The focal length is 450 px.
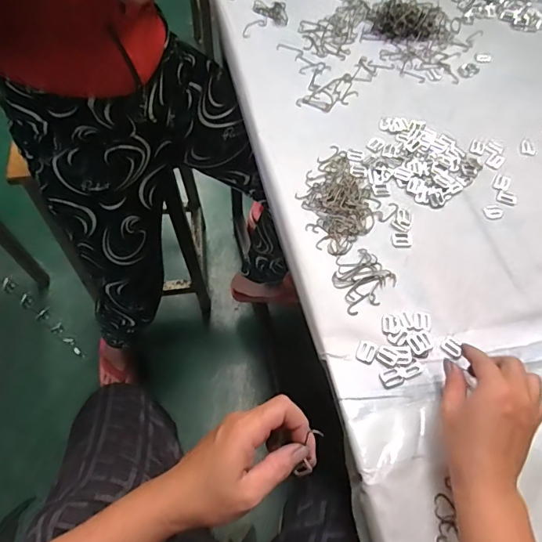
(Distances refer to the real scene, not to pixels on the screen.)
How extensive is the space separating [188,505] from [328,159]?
433 mm

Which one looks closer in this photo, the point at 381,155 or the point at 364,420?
the point at 364,420

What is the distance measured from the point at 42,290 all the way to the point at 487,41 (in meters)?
1.286

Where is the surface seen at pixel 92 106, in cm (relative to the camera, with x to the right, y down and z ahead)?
(-24.1, -22.2, 60.6)

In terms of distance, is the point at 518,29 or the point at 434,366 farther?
the point at 518,29

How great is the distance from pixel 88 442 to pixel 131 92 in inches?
18.09

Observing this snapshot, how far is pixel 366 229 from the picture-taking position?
538 mm

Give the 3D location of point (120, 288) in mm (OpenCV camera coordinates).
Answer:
(-268, 31, 796)

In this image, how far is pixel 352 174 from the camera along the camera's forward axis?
0.576 metres

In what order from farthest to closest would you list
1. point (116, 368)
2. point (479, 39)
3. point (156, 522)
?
1. point (116, 368)
2. point (479, 39)
3. point (156, 522)

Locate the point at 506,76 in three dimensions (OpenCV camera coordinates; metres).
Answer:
(0.352, -0.291, 0.670)

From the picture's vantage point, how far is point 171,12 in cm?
180.5

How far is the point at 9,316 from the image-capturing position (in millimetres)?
1280

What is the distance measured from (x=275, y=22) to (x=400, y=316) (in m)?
0.515

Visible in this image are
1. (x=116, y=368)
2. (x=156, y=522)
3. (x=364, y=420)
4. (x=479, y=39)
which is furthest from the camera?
(x=116, y=368)

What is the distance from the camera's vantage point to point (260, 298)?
1199 millimetres

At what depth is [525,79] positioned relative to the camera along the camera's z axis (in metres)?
0.671

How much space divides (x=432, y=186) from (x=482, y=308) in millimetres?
168

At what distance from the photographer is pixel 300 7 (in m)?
0.734

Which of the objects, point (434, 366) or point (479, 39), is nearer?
point (434, 366)

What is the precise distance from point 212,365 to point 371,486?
0.978 m

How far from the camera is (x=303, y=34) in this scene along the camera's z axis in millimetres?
703

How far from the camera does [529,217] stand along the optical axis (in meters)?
0.547
